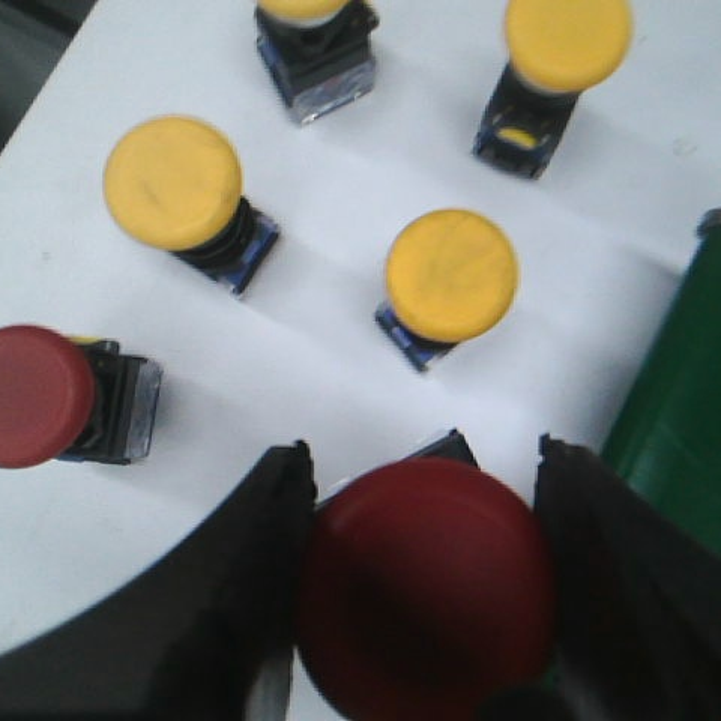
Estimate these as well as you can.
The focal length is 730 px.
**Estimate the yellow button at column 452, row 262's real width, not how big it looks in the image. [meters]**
The yellow button at column 452, row 262 is approximately 0.037 meters in width.

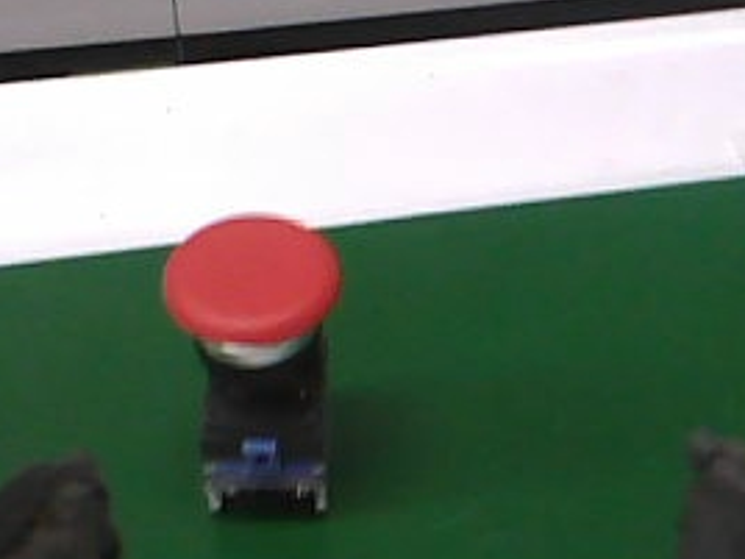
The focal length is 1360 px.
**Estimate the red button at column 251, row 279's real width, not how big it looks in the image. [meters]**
The red button at column 251, row 279 is approximately 0.038 meters in width.

